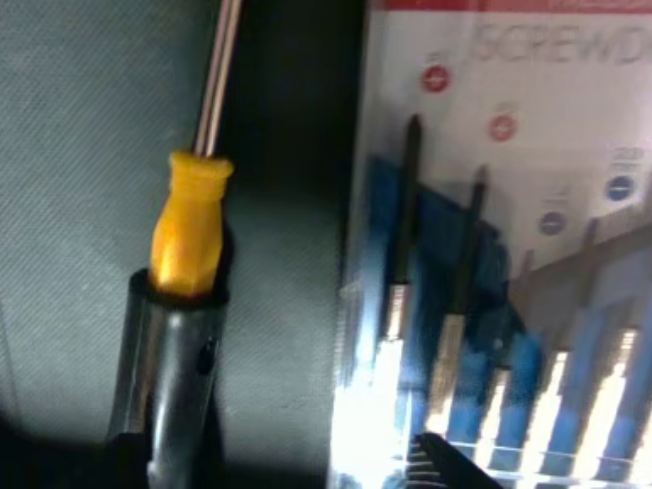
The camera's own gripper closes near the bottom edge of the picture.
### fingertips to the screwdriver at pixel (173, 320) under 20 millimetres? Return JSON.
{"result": false}

